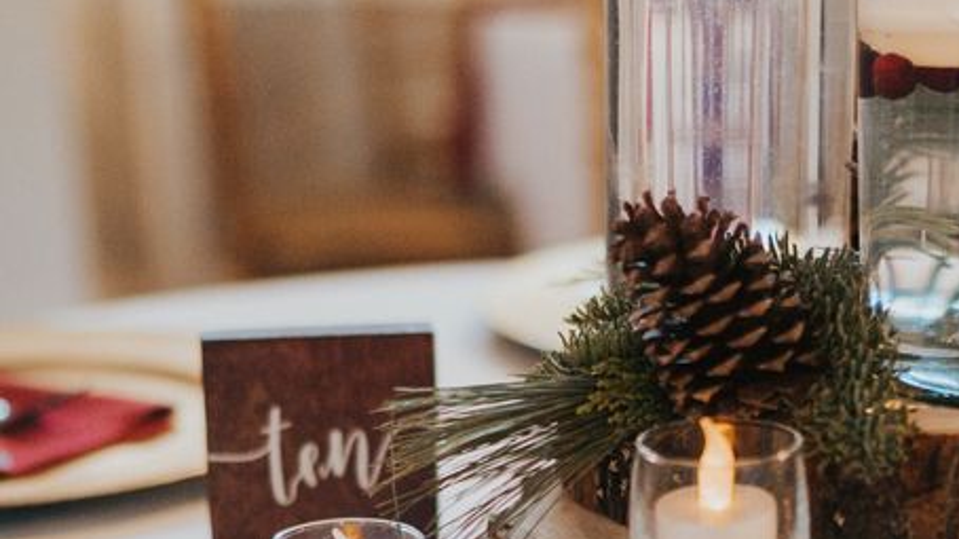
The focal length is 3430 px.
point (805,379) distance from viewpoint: 1.22 m
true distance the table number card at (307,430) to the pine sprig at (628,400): 0.18 m
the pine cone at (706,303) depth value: 1.21 m
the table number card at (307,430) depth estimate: 1.36 m
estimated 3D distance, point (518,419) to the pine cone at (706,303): 0.09 m
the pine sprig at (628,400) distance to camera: 1.24 m
